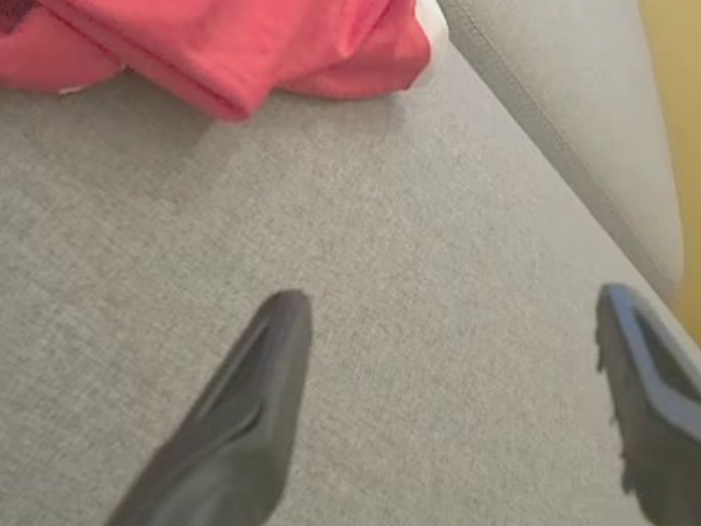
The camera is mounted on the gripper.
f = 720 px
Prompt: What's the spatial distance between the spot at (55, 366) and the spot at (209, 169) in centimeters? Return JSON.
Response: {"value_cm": 8.0}

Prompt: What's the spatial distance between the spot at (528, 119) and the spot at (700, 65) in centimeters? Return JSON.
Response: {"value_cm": 70.3}

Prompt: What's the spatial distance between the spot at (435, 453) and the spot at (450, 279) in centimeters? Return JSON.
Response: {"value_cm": 7.9}

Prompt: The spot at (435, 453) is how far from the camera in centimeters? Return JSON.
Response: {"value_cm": 25.3}

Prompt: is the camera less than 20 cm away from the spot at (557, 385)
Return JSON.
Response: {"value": false}

